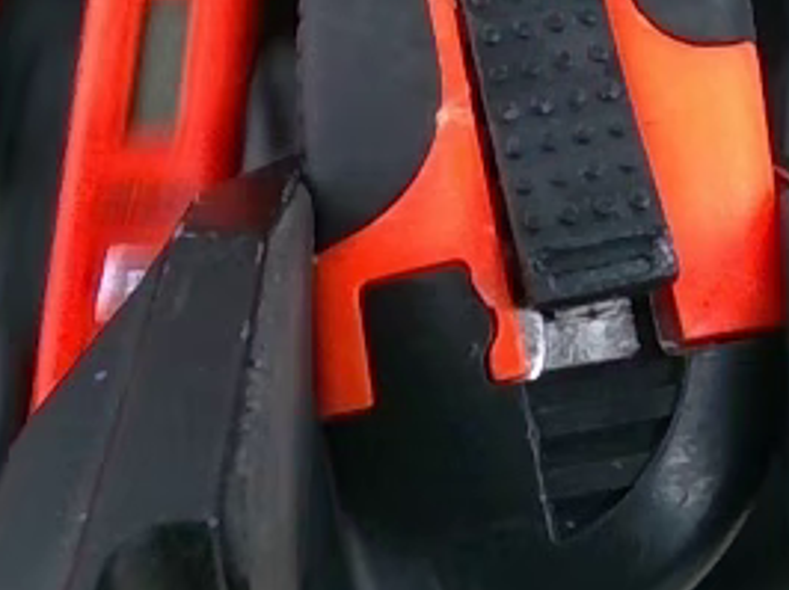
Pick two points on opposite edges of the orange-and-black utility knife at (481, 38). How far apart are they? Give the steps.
True span ~ 3.4 cm
Edges: (300, 51), (747, 20)
Span in pixels = sqrt((747 - 300)**2 + (51 - 20)**2) = 448 px
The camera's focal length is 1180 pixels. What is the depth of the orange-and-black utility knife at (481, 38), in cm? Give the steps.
Depth = focal length * true span / span in pixels = 1180 * 3.4 / 448 = 9.0 cm
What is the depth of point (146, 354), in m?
0.068
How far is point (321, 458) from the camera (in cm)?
8.4
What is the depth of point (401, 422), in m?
0.082
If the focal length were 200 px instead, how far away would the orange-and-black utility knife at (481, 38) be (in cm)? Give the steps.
Depth = focal length * true span / span in pixels = 200 * 3.4 / 448 = 1.5 cm
